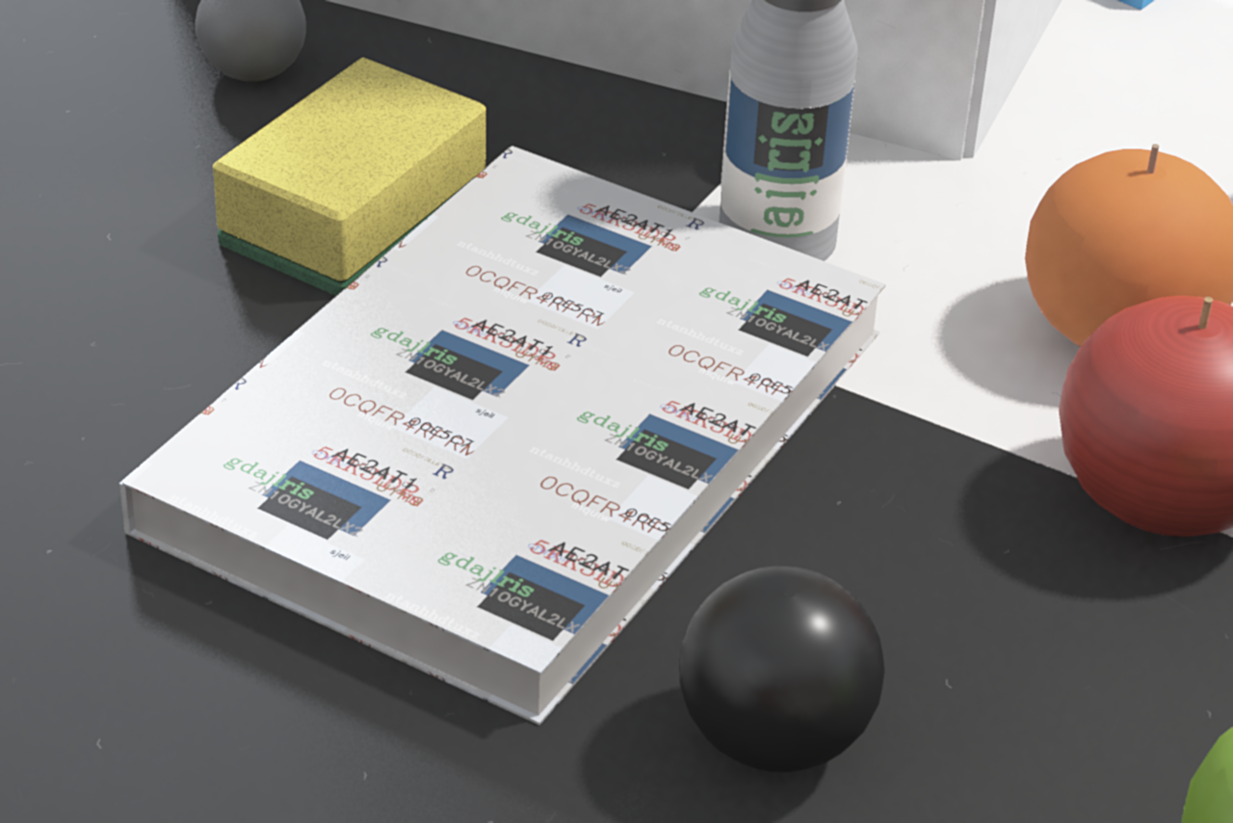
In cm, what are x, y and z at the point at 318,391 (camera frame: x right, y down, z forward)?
(-9.3, -0.6, 83.7)

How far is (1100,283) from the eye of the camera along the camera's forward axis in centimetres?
86.0

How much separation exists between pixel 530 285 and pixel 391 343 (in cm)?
5.5

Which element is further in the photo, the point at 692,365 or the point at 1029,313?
the point at 1029,313

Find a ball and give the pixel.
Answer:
(781, 669)

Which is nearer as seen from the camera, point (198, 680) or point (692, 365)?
point (198, 680)

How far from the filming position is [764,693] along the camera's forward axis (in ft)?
2.337

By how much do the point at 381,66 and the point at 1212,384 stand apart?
33.3 cm

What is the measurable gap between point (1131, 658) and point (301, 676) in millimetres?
244

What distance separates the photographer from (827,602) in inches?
28.45

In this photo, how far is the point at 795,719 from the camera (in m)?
0.714

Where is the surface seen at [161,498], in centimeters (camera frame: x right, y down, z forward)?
(-13.5, 2.6, 79.5)

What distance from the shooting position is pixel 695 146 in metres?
0.990

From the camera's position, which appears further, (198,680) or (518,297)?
(518,297)

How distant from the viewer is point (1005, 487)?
0.847 m

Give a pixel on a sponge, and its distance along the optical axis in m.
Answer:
[347,173], 0.907 m

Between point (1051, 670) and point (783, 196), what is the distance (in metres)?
0.208

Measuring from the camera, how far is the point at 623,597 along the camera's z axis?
0.786 metres

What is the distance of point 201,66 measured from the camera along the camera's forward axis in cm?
102.1
